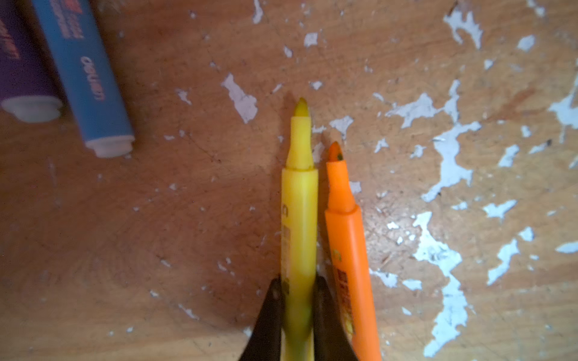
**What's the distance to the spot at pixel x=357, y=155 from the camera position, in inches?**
3.5

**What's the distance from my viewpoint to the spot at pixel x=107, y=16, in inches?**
3.3

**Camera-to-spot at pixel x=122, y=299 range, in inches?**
3.9

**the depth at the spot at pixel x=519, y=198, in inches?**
3.6

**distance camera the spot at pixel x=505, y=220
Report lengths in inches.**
3.7

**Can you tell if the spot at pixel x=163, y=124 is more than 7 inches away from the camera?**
no

